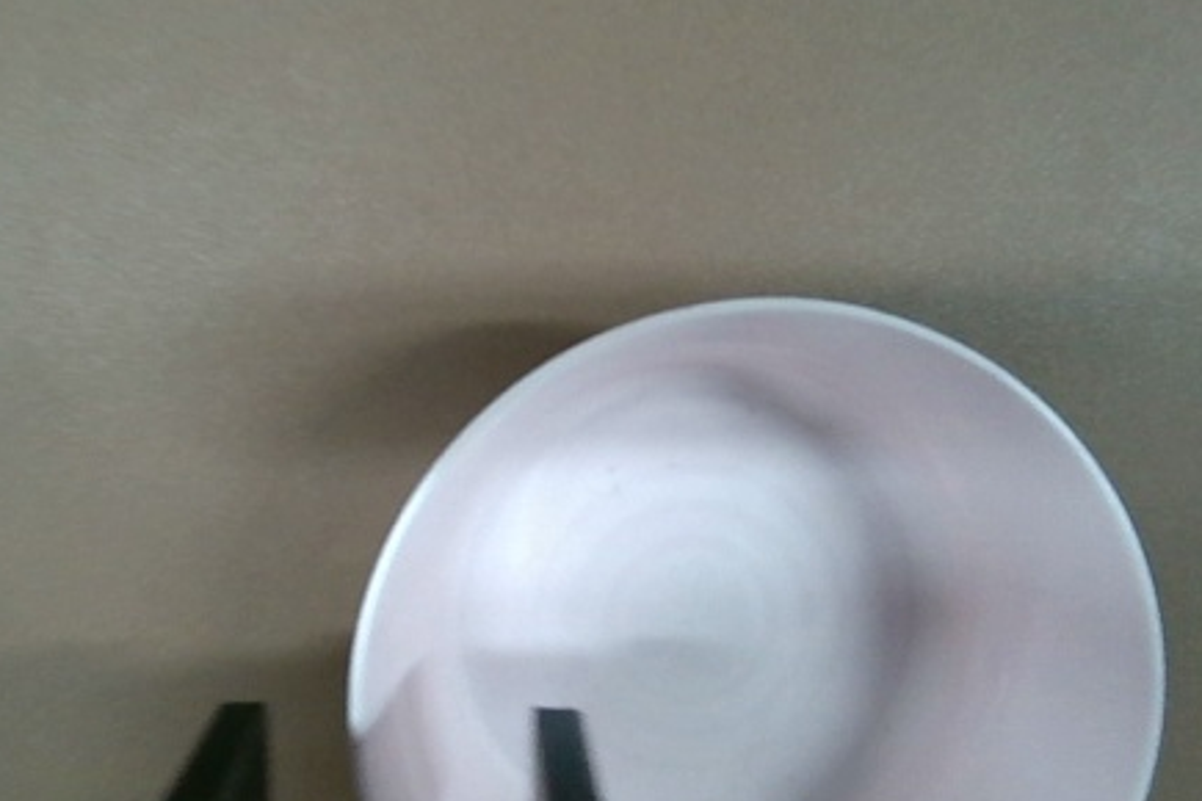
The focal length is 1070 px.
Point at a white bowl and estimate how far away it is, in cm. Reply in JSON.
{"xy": [827, 578], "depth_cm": 19.1}
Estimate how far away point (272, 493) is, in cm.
19.4
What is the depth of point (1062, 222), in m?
0.197
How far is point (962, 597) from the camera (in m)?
0.181
